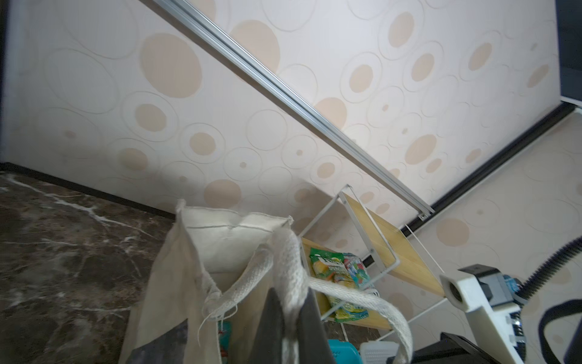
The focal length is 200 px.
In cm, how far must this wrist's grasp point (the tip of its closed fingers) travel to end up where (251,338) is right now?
23.7

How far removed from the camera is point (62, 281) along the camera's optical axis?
333mm

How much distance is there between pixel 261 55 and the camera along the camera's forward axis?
16.04 inches

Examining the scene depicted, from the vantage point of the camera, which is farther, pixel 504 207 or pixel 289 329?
pixel 504 207

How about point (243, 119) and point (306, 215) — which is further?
point (306, 215)

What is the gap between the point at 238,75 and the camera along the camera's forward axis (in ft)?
1.38

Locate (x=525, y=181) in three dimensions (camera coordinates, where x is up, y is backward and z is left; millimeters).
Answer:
(5, -681, -798)

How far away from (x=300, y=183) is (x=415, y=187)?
450mm

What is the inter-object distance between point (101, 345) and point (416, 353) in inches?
17.46

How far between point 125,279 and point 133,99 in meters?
0.33

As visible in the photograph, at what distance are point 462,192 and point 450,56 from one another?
1.730 ft

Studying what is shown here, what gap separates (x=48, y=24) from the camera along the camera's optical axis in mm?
319

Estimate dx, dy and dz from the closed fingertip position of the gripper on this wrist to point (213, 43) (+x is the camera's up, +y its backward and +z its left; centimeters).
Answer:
(27.5, -25.6, 12.8)

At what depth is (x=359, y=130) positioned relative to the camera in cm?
56.0

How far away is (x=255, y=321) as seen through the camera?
10.71 inches

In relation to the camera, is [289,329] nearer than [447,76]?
Yes

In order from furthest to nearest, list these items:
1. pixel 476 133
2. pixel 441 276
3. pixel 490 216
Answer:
pixel 490 216
pixel 476 133
pixel 441 276

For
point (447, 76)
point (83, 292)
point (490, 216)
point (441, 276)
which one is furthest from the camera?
point (490, 216)

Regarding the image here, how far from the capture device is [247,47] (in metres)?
0.39

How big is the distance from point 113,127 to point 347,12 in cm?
52.2

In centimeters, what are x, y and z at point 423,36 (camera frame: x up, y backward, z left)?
(30.2, -44.9, -30.0)

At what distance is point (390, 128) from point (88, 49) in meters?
0.68

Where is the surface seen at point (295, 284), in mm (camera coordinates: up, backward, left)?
(-37, -79, -3)

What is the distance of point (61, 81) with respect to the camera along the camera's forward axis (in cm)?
36.2

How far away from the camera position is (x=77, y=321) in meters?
0.32

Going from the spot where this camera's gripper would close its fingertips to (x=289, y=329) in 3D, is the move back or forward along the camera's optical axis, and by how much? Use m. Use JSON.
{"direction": "back", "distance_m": 0.021}

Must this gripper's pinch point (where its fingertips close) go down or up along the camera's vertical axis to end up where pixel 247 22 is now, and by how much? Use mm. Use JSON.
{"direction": "up", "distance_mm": 325}
